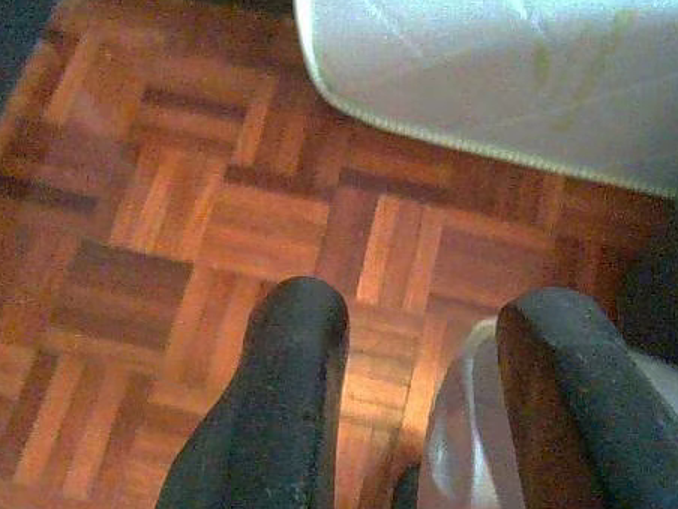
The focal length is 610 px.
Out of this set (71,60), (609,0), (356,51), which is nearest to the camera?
(609,0)

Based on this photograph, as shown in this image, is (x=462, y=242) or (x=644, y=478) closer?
(x=644, y=478)

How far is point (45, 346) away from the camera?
633 millimetres

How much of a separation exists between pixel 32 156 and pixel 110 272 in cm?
17.3

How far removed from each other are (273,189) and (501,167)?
0.261 meters

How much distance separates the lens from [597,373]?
0.071 m

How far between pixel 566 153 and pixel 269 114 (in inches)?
13.41

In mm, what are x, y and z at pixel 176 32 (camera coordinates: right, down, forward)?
(-198, -270, 769)

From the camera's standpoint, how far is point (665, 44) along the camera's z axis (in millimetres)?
476

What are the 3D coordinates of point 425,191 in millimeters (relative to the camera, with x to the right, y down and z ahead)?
(97, -70, 685)

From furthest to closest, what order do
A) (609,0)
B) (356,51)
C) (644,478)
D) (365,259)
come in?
(365,259), (356,51), (609,0), (644,478)

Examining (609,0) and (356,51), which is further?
(356,51)

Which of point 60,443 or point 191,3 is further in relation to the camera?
point 191,3

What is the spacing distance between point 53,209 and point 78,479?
11.43 inches

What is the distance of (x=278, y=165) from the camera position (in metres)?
0.701

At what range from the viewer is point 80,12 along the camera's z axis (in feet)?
2.573

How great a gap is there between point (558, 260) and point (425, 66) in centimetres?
25.3

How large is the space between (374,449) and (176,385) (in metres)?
0.209

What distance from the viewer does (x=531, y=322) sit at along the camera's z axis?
0.290 ft

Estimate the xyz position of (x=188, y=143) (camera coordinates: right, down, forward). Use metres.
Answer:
(-0.172, -0.126, 0.715)

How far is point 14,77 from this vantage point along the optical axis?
741 mm

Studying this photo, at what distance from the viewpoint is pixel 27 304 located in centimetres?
65.0

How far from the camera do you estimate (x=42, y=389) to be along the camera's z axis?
2.026 ft
